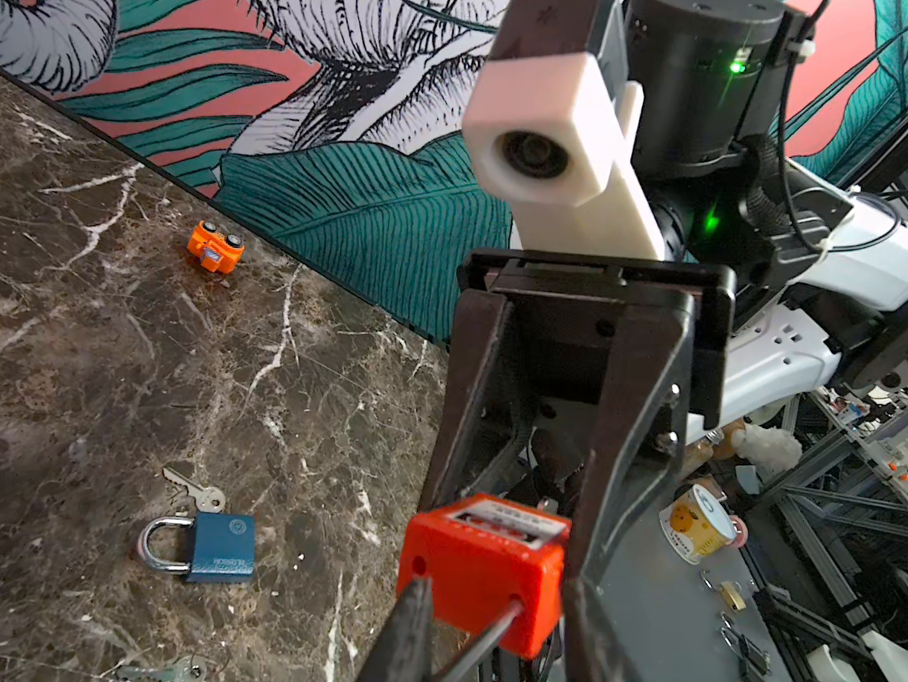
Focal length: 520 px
**Question:** Reading the scene left to right like a line of text, which comes first, the red lock located at (486, 547) or the blue padlock located at (220, 534)?
**Answer:** The blue padlock

**Question:** Does a tool sliding straight from the blue padlock located at (220, 534) to the red lock located at (486, 547) move toward the image's left edge?
**Answer:** No

**Question:** If both were identical tools, which would look larger to this wrist camera, the blue padlock located at (220, 534) or the red lock located at (486, 547)?
**Answer:** The red lock

